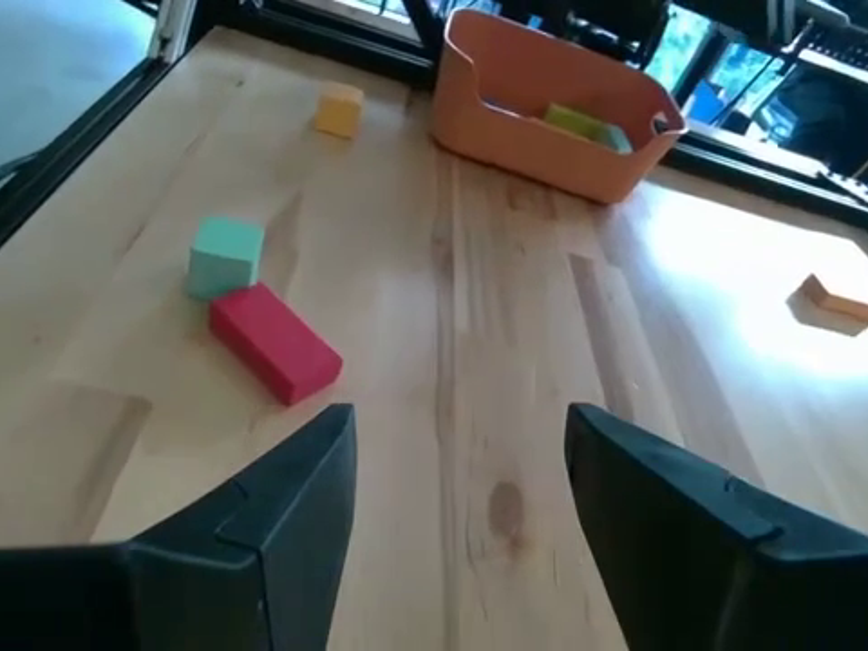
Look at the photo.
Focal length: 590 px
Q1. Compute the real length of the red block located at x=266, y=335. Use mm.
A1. 62

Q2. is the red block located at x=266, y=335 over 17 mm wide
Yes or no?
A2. Yes.

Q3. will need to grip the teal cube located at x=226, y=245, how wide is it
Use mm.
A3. 31

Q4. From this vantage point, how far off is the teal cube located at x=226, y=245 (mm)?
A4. 276

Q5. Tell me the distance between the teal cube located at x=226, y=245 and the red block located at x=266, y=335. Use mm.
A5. 48

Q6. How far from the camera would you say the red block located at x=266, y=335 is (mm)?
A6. 266

